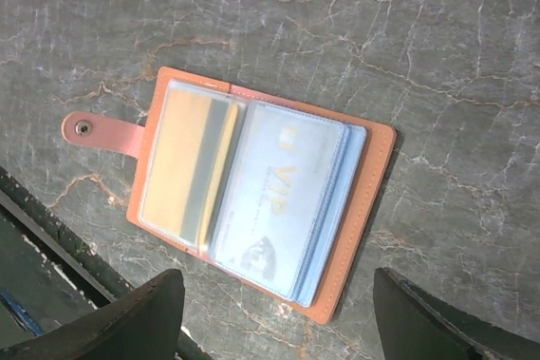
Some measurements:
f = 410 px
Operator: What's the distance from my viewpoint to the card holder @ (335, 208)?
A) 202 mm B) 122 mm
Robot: A)
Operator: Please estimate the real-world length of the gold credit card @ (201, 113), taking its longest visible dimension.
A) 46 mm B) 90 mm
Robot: B)
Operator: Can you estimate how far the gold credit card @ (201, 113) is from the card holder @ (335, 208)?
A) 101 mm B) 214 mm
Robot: A)
